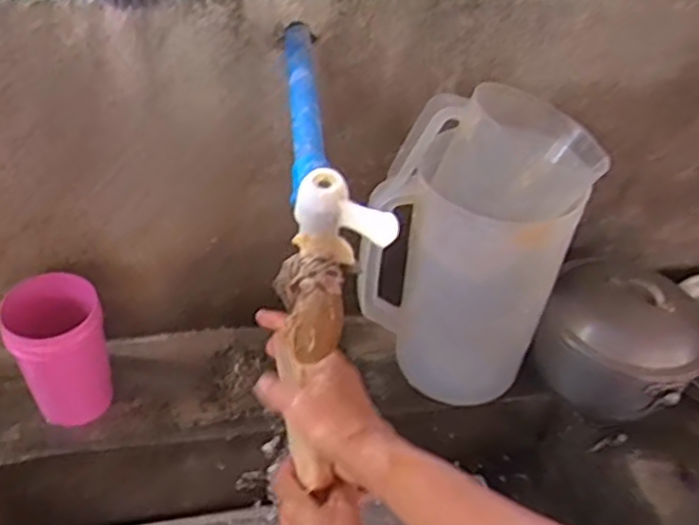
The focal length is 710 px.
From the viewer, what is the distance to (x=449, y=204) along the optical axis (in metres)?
0.593

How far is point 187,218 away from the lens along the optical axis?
0.696 metres

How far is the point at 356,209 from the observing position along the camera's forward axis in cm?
39.7

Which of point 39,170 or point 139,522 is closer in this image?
point 39,170

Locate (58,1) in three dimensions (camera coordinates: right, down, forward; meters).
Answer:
(-0.216, -0.193, 0.524)

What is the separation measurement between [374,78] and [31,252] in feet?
1.198

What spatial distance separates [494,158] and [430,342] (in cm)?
21.5

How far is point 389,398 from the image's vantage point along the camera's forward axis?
2.482 ft

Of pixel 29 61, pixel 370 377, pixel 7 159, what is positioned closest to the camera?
pixel 29 61

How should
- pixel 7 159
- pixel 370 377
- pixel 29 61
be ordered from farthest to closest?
1. pixel 370 377
2. pixel 7 159
3. pixel 29 61

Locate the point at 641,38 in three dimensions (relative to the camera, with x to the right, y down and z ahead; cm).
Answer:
(25.7, -19.6, 65.1)

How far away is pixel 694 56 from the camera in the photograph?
677 mm

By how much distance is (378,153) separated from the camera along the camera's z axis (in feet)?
2.205

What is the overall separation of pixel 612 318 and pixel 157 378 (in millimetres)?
466

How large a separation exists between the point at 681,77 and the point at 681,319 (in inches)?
9.06

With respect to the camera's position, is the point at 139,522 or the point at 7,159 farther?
the point at 139,522

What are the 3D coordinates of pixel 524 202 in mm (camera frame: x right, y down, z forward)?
(141, -48, 584)

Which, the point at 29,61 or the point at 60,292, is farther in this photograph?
the point at 60,292

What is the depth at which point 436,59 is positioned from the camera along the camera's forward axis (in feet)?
2.061

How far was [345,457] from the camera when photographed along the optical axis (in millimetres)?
458

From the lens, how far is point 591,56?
0.649m

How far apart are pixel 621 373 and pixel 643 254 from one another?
0.211m

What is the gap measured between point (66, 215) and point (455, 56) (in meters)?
0.383
